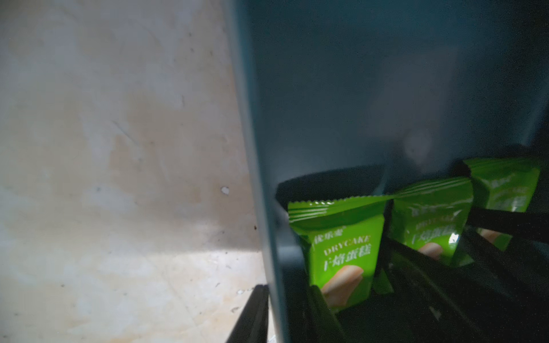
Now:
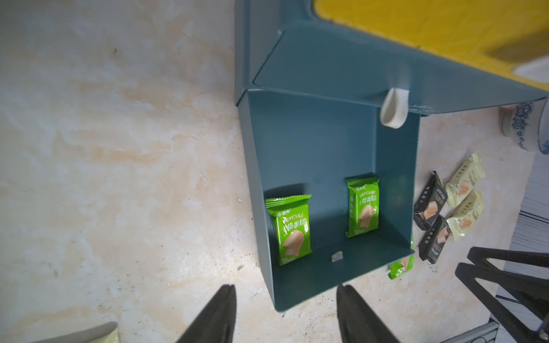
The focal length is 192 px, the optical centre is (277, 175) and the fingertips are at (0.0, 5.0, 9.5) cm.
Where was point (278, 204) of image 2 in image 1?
[315, 216]
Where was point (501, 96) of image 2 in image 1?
out of view
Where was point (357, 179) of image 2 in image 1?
[489, 160]
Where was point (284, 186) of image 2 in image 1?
[326, 173]
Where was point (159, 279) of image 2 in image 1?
[78, 336]
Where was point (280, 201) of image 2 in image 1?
[320, 208]
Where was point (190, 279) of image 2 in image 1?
[140, 332]
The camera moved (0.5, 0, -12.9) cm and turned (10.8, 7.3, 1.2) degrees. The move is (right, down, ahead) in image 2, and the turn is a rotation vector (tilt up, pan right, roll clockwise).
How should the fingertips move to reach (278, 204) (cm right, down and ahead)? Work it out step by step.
Same point in image 1: (315, 216)
Lens distortion: small
With the camera's turn undone = (315, 216) rotated by (-10.8, -7.3, -1.2) degrees = (293, 254)
Disparity in y = 254 - 204 = 50 px
Pixels from centre = 254 - 175 = 79 px
Depth = (focal length * move down - pixels from centre * move ahead) / disparity = (192 * 0 - 79 * (-12.9)) / 50 = (0 - (-1019.1)) / 50 = 1019.1 / 50 = 20.4 cm
Right of the camera ≈ 0.1 cm
Down from the camera ≈ 2.9 cm
From the fingertips = (right, down, depth) - fingertips = (0.1, 2.9, 20.4) - (0.0, 5.0, 9.5) = (0.1, -2.1, 10.9) cm
Between the fingers? no
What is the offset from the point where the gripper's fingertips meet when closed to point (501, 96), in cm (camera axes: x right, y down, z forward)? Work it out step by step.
Same point in image 1: out of view, so can't triangulate
Depth by eye ≈ 12.2 cm
Right of the camera ≈ 14.3 cm
Down from the camera ≈ -4.8 cm
From the fingertips = (right, down, depth) - fingertips = (14.3, -4.8, 12.2) - (0.0, 5.0, 9.5) = (14.3, -9.8, 2.7) cm
Between the fingers? no
